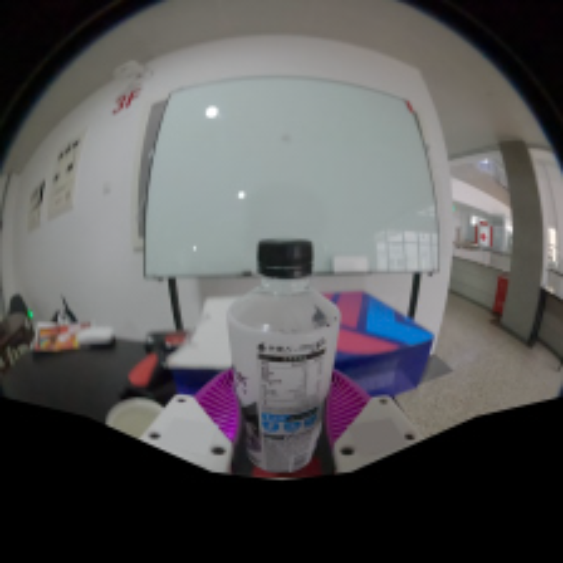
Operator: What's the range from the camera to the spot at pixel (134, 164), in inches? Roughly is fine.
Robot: approx. 38in
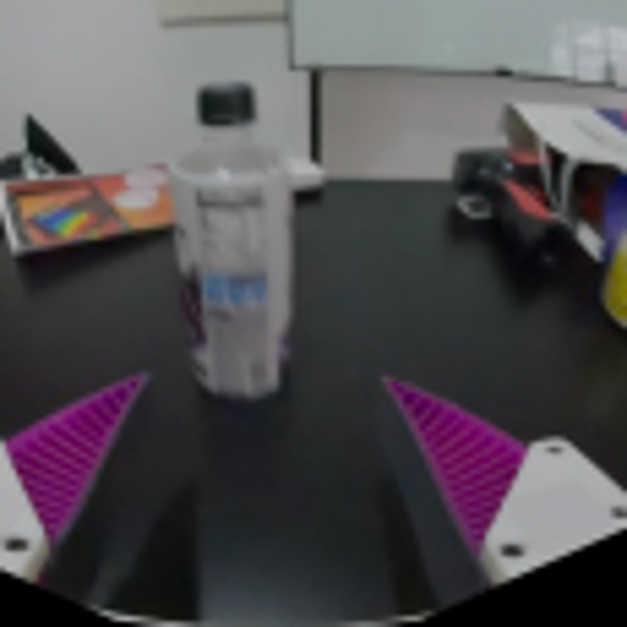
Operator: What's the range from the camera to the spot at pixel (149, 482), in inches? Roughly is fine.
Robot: approx. 10in
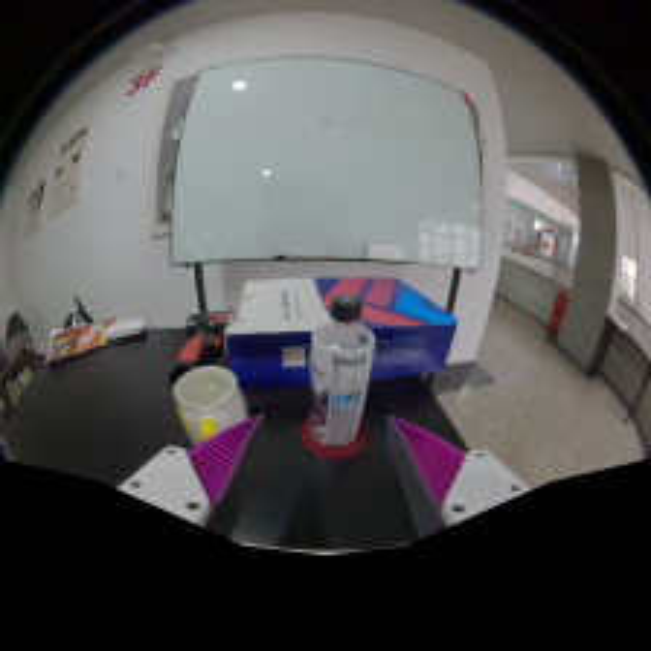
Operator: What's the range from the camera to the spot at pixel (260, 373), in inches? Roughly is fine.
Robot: approx. 16in
